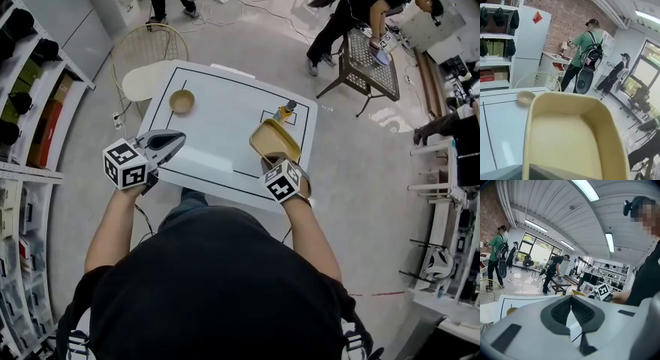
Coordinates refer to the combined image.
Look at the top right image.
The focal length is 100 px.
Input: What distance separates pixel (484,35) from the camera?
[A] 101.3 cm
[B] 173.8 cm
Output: [A] 101.3 cm
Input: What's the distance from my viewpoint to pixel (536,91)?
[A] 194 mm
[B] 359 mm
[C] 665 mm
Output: [C] 665 mm
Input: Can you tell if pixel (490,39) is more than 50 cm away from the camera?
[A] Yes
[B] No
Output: [A] Yes
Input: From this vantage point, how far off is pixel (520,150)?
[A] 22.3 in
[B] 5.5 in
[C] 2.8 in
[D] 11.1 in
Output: [D] 11.1 in
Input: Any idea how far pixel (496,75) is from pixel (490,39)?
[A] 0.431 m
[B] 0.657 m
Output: [B] 0.657 m
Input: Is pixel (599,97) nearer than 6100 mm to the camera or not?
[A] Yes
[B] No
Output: [A] Yes
